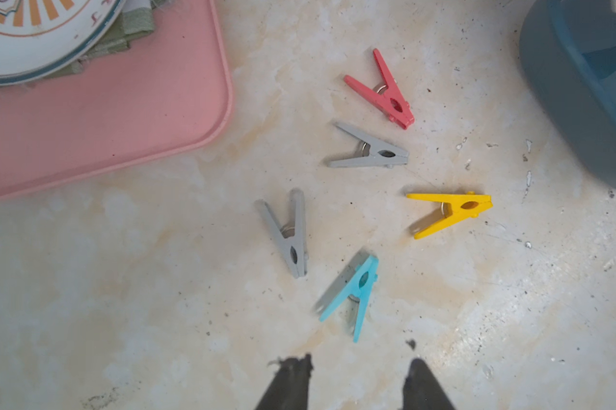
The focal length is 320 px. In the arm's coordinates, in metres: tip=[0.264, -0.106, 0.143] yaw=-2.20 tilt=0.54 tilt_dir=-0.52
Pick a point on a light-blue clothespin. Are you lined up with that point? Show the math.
Light-blue clothespin: at (356, 288)
Spot straight below the gripper: (355, 275)
Error right in the picture ≈ 0.001 m
Error up in the picture ≈ -0.008 m
Picture right, in the arm's axes = (cos(yaw), sin(yaw)) = (cos(-2.20), sin(-2.20)) = (-0.589, -0.808)
Picture up, in the arm's axes = (-sin(yaw), cos(yaw)) = (0.808, -0.589)
Move = error right · picture right + error up · picture up = 0.001 · (-0.589, -0.808) + (-0.008) · (0.808, -0.589) = (-0.007, 0.004) m
Goal = tip + move = (0.264, -0.106) + (-0.007, 0.004) = (0.257, -0.102) m
Length of the move = √((-0.007)² + 0.004²) = 0.008 m
Lined up (within 0.02 m)? 0.008 < 0.02, so yes
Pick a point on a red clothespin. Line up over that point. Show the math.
Red clothespin: at (386, 100)
Spot straight below the gripper: (355, 275)
Error right in the picture ≈ 0.022 m
Error up in the picture ≈ 0.110 m
Picture right, in the arm's axes = (cos(yaw), sin(yaw)) = (cos(-2.20), sin(-2.20)) = (-0.589, -0.808)
Picture up, in the arm's axes = (-sin(yaw), cos(yaw)) = (0.808, -0.589)
Move = error right · picture right + error up · picture up = 0.022 · (-0.589, -0.808) + 0.110 · (0.808, -0.589) = (0.076, -0.083) m
Goal = tip + move = (0.264, -0.106) + (0.076, -0.083) = (0.340, -0.189) m
Length of the move = √(0.076² + (-0.083)²) = 0.113 m
Lined up to begin with (within 0.02 m)? 0.113 ≥ 0.02, so no
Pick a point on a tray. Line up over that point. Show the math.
Tray: at (148, 104)
Spot straight below the gripper: (355, 275)
Error right in the picture ≈ -0.154 m
Error up in the picture ≈ 0.116 m
Picture right, in the arm's axes = (cos(yaw), sin(yaw)) = (cos(-2.20), sin(-2.20)) = (-0.589, -0.808)
Picture up, in the arm's axes = (-sin(yaw), cos(yaw)) = (0.808, -0.589)
Move = error right · picture right + error up · picture up = -0.154 · (-0.589, -0.808) + 0.116 · (0.808, -0.589) = (0.184, 0.056) m
Goal = tip + move = (0.264, -0.106) + (0.184, 0.056) = (0.448, -0.050) m
Length of the move = √(0.184² + 0.056²) = 0.192 m
Lined up to begin with (within 0.02 m)? 0.192 ≥ 0.02, so no
